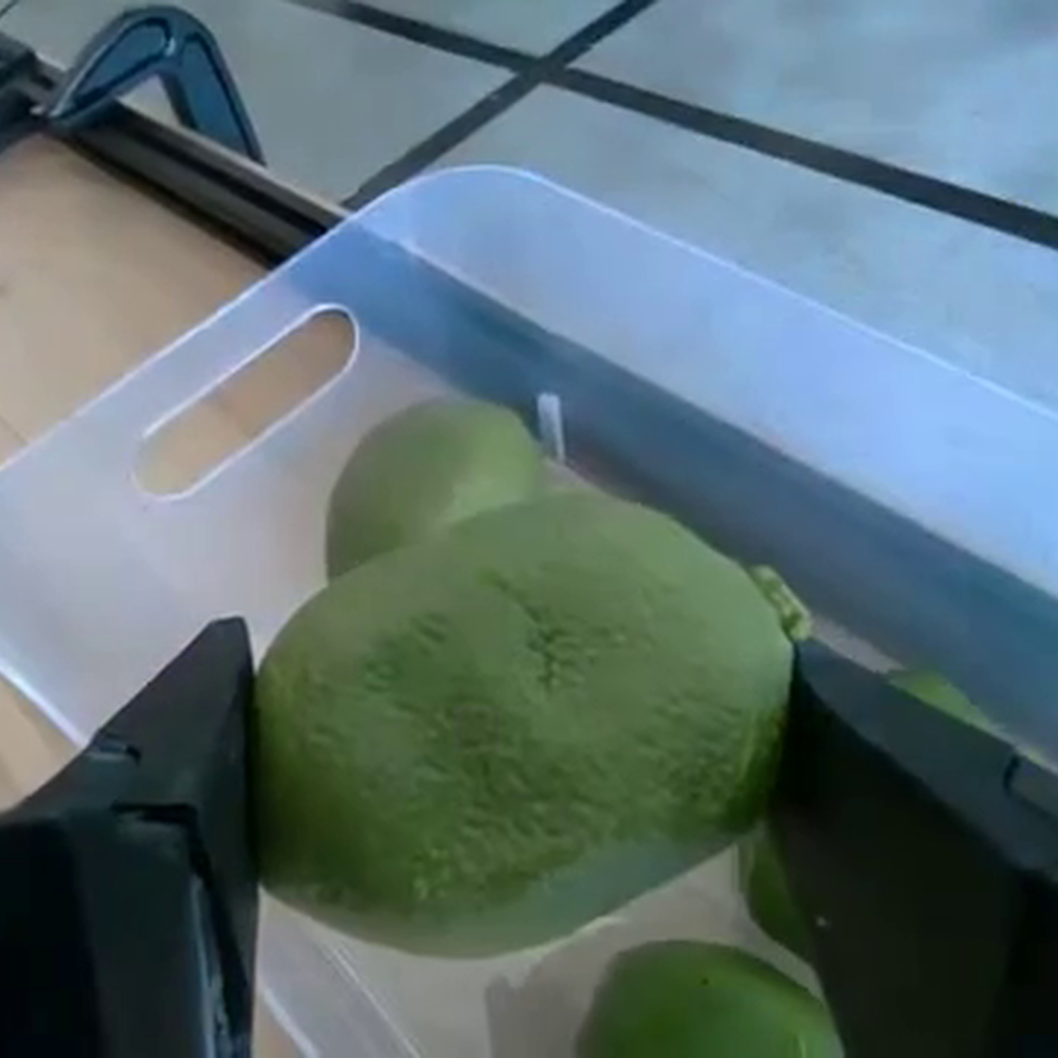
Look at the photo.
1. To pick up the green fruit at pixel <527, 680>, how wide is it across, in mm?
39 mm
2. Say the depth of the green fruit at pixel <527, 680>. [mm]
88 mm
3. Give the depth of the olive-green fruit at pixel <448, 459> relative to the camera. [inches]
7.7 in
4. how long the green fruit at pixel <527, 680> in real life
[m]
0.055 m
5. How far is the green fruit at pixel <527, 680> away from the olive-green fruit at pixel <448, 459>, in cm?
11.2 cm
